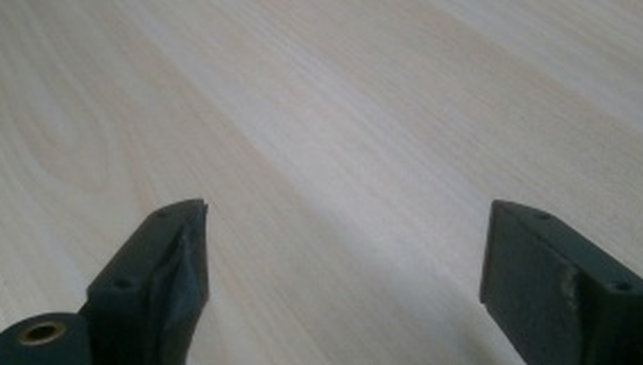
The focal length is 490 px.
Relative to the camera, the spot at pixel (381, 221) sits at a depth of 14.2 centimetres.
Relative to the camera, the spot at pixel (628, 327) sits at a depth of 6.7 centimetres.
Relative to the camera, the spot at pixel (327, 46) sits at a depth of 17.6 centimetres.
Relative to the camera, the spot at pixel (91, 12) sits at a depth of 20.9 centimetres.
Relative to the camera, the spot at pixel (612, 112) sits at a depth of 14.6 centimetres.
